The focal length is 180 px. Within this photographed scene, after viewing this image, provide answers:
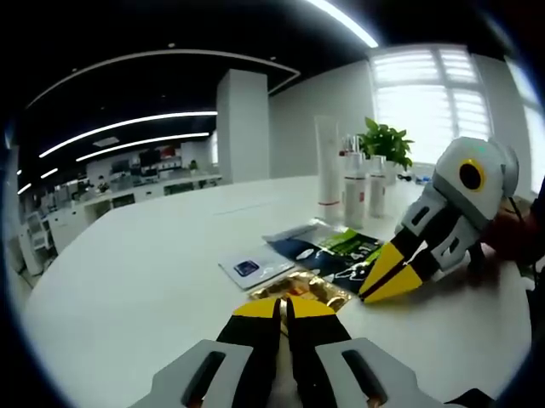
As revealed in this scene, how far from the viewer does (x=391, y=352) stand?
0.248ft

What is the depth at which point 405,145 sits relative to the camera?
0.783 meters

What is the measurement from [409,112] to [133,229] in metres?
2.786

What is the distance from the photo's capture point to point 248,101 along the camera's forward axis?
2481mm

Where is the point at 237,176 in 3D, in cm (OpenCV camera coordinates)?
(-67.8, -59.1, 268.6)

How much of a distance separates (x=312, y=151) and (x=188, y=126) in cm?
393.3

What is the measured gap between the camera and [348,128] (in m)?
2.433

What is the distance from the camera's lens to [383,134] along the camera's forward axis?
800mm

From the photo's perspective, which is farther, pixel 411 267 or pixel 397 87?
pixel 397 87

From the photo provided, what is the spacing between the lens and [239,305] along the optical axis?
13.5 centimetres

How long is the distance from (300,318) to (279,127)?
409.2 centimetres

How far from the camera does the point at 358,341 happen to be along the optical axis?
5.2 centimetres

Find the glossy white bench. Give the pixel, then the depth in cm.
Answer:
[153,272], 17.3 cm

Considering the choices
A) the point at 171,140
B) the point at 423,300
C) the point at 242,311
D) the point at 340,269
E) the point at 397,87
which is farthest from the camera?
the point at 171,140

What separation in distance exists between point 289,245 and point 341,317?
0.126 metres

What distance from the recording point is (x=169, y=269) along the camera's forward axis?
18.4cm

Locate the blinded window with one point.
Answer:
(443, 93)

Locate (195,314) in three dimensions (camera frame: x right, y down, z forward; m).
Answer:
(-0.071, 0.082, 0.120)

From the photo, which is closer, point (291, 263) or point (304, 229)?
point (291, 263)
